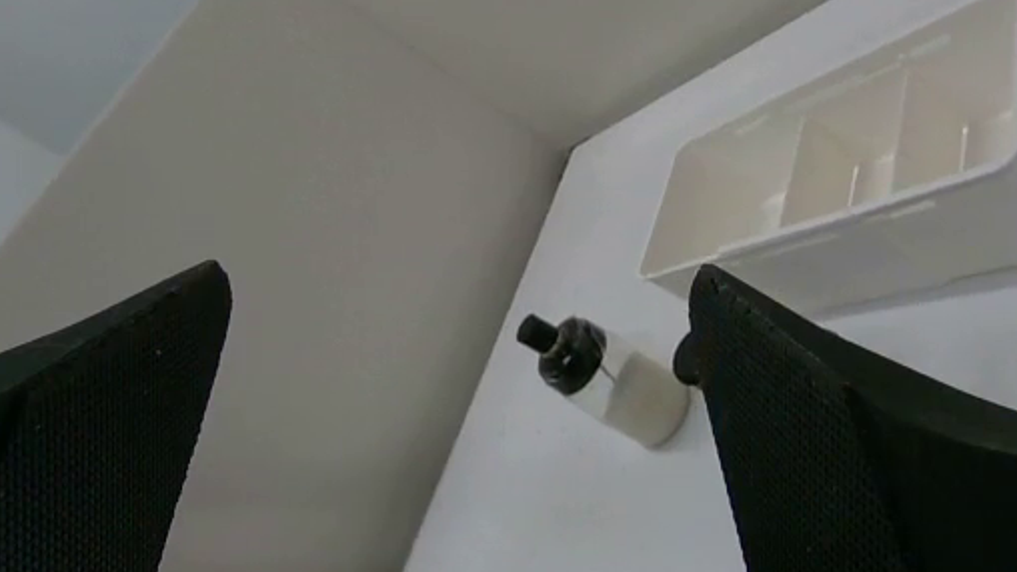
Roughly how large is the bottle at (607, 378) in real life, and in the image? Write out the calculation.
Real size ≈ 14.8 cm
Edges: (521, 323), (680, 424)
Size in the image = √((680 − 521)² + (424 − 323)²) = 188 px
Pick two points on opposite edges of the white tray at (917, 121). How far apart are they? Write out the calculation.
Real size ≈ 16.0 cm
Edges: (814, 82), (918, 287)
Size in the image = √((918 − 814)² + (287 − 82)²) = 230 px
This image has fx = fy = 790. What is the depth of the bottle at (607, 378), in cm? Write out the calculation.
Depth = focal length × real size ÷ size in the image = 790 × 14.8 ÷ 188 = 62.2 cm
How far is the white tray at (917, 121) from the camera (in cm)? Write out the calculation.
Depth = focal length × real size ÷ size in the image = 790 × 16.0 ÷ 230 = 55.0 cm
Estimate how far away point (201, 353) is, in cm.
13.4
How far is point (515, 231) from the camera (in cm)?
114.8
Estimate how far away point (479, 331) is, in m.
1.07
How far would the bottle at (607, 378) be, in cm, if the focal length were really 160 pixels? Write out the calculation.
Depth = focal length × real size ÷ size in the image = 160 × 14.8 ÷ 188 = 12.6 cm
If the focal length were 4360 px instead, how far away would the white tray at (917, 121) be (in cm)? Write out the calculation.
Depth = focal length × real size ÷ size in the image = 4360 × 16.0 ÷ 230 = 303.3 cm
